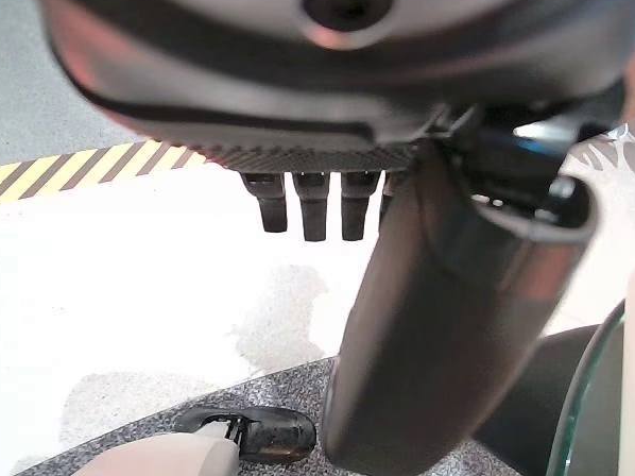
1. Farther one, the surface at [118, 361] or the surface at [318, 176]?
surface at [118, 361]
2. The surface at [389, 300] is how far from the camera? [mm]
72
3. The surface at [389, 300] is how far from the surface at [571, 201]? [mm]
40
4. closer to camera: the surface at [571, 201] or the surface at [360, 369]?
surface at [571, 201]
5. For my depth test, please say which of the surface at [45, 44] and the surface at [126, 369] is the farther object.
surface at [45, 44]
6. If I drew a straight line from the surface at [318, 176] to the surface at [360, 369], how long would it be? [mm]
88
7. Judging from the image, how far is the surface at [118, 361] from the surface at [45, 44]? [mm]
726
